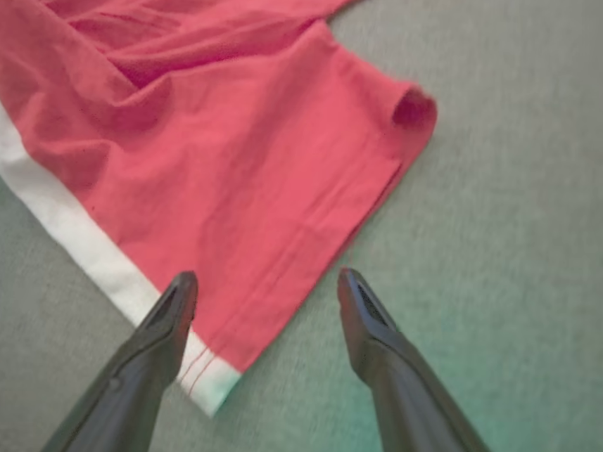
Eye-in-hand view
1. Is the spot at 36,311 nearer than 31 cm to the camera or not? Write 1 for yes and 0 for no.
1
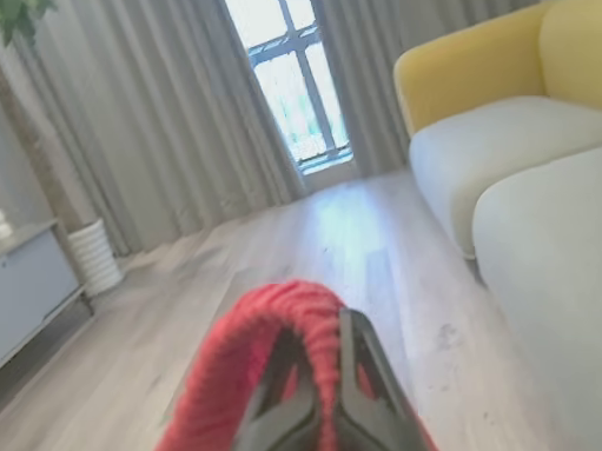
2. Is the spot at 298,99 nearer than 510 cm to the camera or not? Write 1 for yes and 0 for no.
1
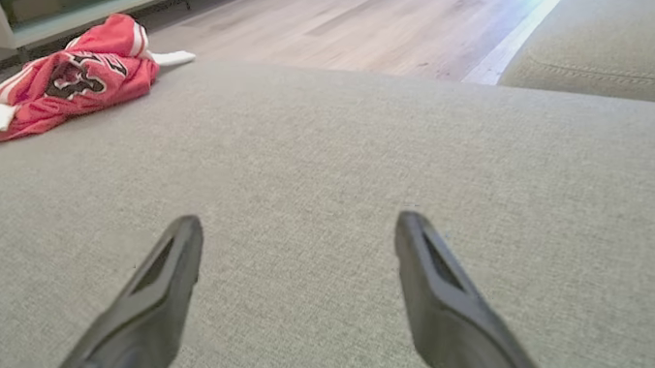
3. Is the spot at 227,274 nearer than 51 cm to the camera or not? Write 1 for yes and 0 for no.
1
